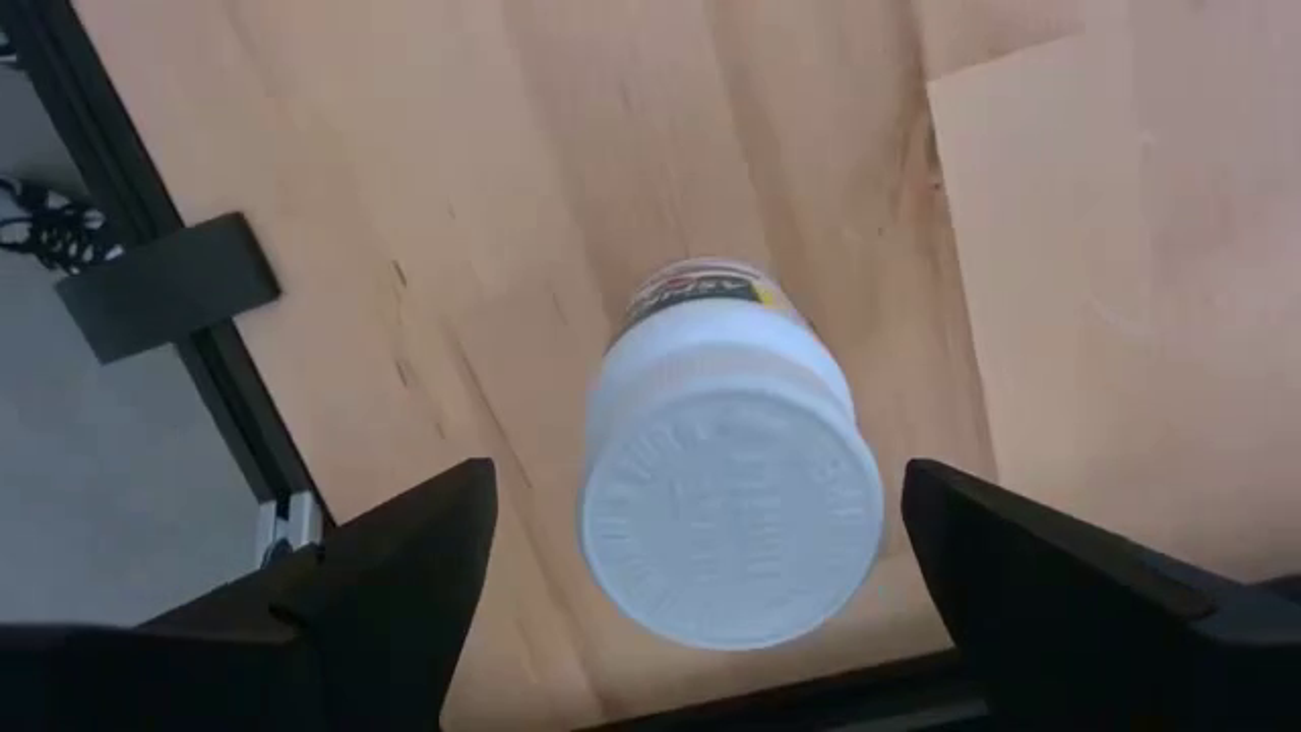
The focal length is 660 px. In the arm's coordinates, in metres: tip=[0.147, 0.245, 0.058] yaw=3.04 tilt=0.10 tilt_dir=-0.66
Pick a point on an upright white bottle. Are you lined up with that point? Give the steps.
Upright white bottle: pixel (734, 499)
Where the gripper would land: (709, 482)
Offset right in the picture ~ 0.003 m
Offset up in the picture ~ 0.007 m (as if seen from straight overhead; perspective puts the point's pixel below the landing spot)
Picture right, in the arm's axes = (cos(yaw), sin(yaw)) = (cos(3.04), sin(3.04)) = (-0.995, 0.101)
Picture up, in the arm's axes = (-sin(yaw), cos(yaw)) = (-0.101, -0.995)
Move = offset right * picture right + offset up * picture up = 0.003 * (-0.995, 0.101) + 0.007 * (-0.101, -0.995) = (-0.004, -0.007) m
New position = tip + move = (0.147, 0.245) + (-0.004, -0.007) = (0.143, 0.238) m
Length of the move = sqrt((-0.004)**2 + (-0.007)**2) = 0.008 m
Lined up (within 0.02 m)? 0.008 < 0.02, so yes
